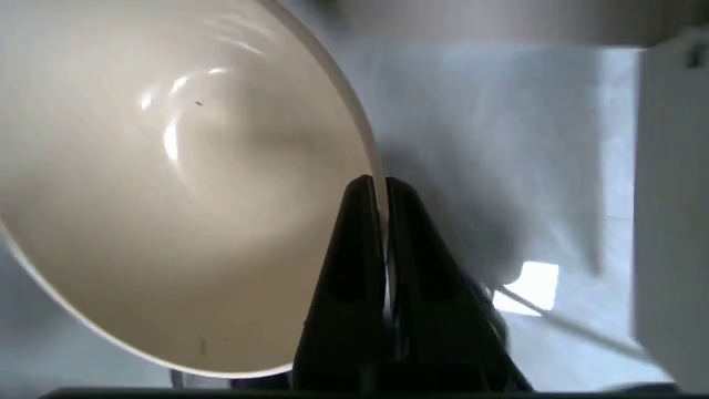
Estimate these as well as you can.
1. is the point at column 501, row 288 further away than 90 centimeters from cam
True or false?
False
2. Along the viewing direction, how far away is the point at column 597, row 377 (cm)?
Estimated at 65.5 centimeters.
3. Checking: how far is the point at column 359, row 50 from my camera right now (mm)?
628 millimeters from the camera.
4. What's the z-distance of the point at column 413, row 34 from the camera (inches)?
Around 19.2 inches.
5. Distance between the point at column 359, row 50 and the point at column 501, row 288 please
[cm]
They're about 49.7 centimeters apart.
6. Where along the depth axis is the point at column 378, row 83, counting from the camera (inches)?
The depth is 24.9 inches.
